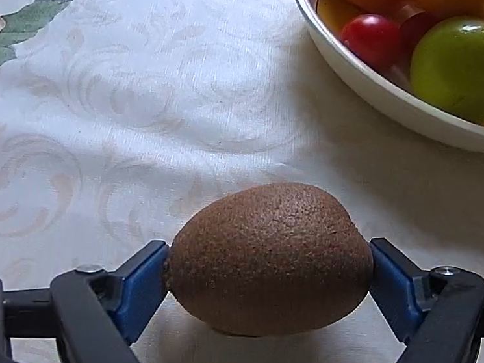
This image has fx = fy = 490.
Toward the kiwi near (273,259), the green apple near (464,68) must move in the image in this vertical direction: down.
the way the green apple has to move sideways to be horizontally centred in the shot: left.
To reach the kiwi, the green apple would have to move horizontally in the image, toward the left.
Pushing the kiwi to the green apple moves it, in depth from the camera, farther
